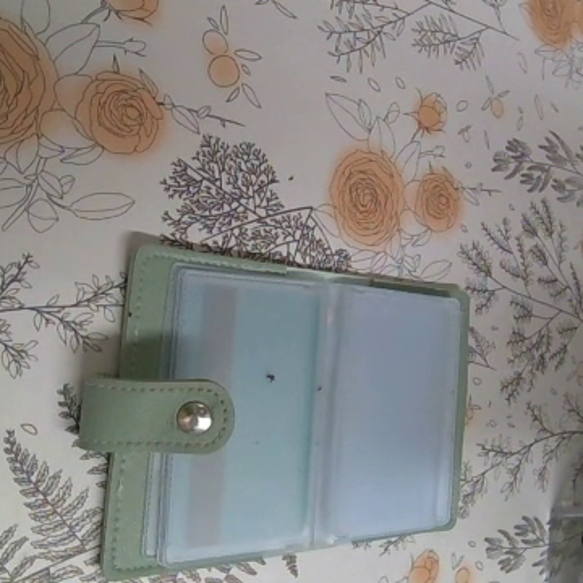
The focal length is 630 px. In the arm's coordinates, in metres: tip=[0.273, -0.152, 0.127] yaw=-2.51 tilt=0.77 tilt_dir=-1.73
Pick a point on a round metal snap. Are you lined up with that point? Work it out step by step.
Round metal snap: pixel (193, 413)
Spot straight below the gripper: (60, 413)
Offset right in the picture ≈ 0.032 m
Offset up in the picture ≈ 0.000 m
Picture right, in the arm's axes = (cos(yaw), sin(yaw)) = (cos(-2.51), sin(-2.51)) = (-0.807, -0.590)
Picture up, in the arm's axes = (-sin(yaw), cos(yaw)) = (0.590, -0.807)
Move = offset right × picture right + offset up × picture up = 0.032 × (-0.807, -0.590) + 0.000 × (0.590, -0.807) = (-0.026, -0.019) m
New position = tip + move = (0.273, -0.152) + (-0.026, -0.019) = (0.247, -0.171) m
Distance to move = √((-0.026)² + (-0.019)²) = 0.032 m
Lined up (within 0.02 m)? 0.032 ≥ 0.02, so no
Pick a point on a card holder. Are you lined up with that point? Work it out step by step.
Card holder: pixel (327, 376)
Spot straight below the gripper: (60, 413)
Offset right in the picture ≈ 0.096 m
Offset up in the picture ≈ 0.006 m
Picture right, in the arm's axes = (cos(yaw), sin(yaw)) = (cos(-2.51), sin(-2.51)) = (-0.807, -0.590)
Picture up, in the arm's axes = (-sin(yaw), cos(yaw)) = (0.590, -0.807)
Move = offset right × picture right + offset up × picture up = 0.096 × (-0.807, -0.590) + 0.006 × (0.590, -0.807) = (-0.074, -0.061) m
New position = tip + move = (0.273, -0.152) + (-0.074, -0.061) = (0.199, -0.213) m
Distance to move = √((-0.074)² + (-0.061)²) = 0.096 m
Lined up (within 0.02 m)? 0.096 ≥ 0.02, so no
